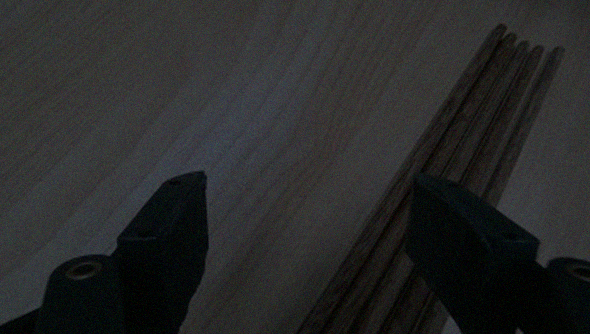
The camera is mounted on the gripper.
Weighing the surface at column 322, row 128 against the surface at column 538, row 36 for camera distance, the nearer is the surface at column 322, row 128.
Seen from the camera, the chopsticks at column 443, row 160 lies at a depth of 15.8 cm.
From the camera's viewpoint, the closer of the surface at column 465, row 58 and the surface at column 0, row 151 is the surface at column 0, row 151.
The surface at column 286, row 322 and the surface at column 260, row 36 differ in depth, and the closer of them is the surface at column 286, row 322.
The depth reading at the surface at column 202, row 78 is 16.2 cm.
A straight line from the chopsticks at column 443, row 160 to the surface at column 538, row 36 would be 10.2 cm long.
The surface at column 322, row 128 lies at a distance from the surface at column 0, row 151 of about 13.0 cm.
